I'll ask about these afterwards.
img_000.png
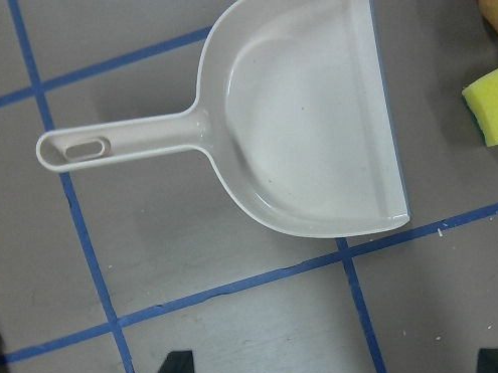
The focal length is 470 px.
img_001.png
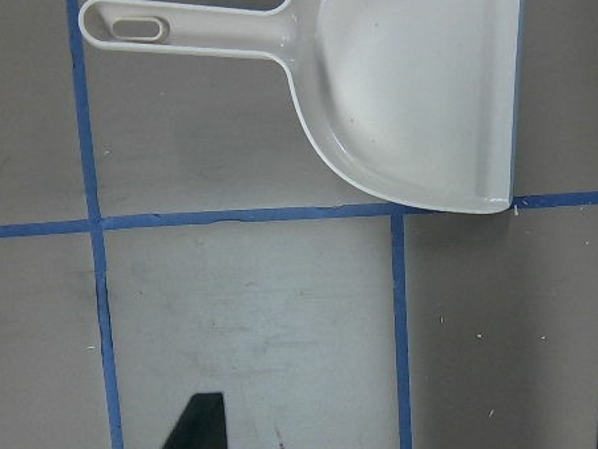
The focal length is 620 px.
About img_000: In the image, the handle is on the left.
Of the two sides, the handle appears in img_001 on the left.
